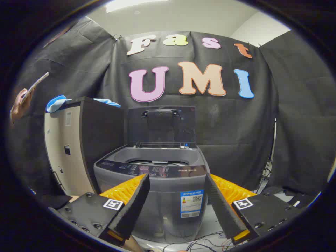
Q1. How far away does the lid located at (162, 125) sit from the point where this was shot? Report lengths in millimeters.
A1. 649 mm.

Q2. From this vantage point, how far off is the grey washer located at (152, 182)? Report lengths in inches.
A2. 10.3 in.

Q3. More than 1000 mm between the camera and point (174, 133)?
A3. Nope.

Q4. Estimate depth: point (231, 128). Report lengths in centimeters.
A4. 74.0 cm.

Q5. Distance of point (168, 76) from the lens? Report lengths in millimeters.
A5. 777 mm.

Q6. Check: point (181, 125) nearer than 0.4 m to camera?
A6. Nope.

